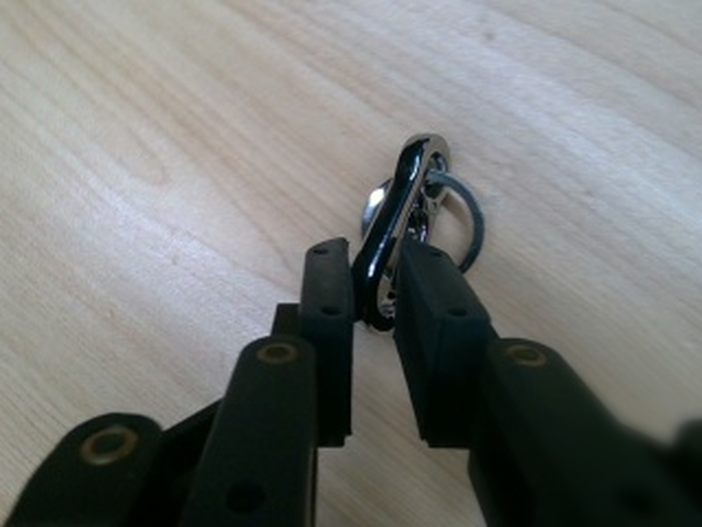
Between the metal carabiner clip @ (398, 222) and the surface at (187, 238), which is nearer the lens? The metal carabiner clip @ (398, 222).
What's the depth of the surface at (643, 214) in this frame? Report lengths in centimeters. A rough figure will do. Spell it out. Twelve centimetres.
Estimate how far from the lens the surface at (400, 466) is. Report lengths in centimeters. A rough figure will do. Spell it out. Thirteen centimetres.
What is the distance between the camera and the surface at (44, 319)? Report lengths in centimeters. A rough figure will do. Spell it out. Thirteen centimetres.
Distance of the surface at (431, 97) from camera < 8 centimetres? No.
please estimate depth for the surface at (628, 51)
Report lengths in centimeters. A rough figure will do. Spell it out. Twelve centimetres.
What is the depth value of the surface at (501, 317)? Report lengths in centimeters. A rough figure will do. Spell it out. Twelve centimetres.
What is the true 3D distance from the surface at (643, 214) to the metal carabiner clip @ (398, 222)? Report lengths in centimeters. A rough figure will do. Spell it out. Six centimetres.
